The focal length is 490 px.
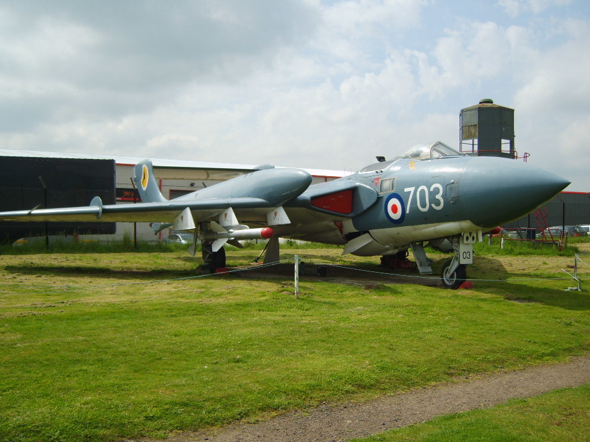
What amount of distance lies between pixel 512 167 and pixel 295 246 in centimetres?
1572

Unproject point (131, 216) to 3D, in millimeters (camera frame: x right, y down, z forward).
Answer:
(-4550, -120, 13475)

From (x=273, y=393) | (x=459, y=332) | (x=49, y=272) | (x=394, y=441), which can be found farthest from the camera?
(x=49, y=272)

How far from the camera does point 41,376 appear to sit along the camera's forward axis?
462cm

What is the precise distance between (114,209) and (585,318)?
35.8ft

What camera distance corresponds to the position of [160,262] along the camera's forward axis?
634 inches

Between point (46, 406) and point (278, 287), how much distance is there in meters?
6.91

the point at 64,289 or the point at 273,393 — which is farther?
the point at 64,289

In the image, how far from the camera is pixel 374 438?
3.76 metres

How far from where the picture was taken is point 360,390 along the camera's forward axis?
4.73m

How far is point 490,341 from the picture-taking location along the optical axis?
662 cm

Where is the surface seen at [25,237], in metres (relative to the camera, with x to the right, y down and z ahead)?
(-11.71, 0.73, 20.92)

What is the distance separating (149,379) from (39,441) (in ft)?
4.13

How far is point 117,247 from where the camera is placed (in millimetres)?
20291

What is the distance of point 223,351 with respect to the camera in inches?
222

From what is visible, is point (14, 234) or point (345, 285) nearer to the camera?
point (345, 285)

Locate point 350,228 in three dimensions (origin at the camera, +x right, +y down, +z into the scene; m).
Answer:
(1.46, 0.20, 12.74)

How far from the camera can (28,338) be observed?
5.89m

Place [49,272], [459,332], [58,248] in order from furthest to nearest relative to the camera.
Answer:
[58,248], [49,272], [459,332]

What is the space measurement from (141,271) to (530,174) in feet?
34.0

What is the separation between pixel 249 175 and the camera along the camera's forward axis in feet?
43.4

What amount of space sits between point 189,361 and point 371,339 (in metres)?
2.44

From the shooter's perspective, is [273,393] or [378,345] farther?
[378,345]
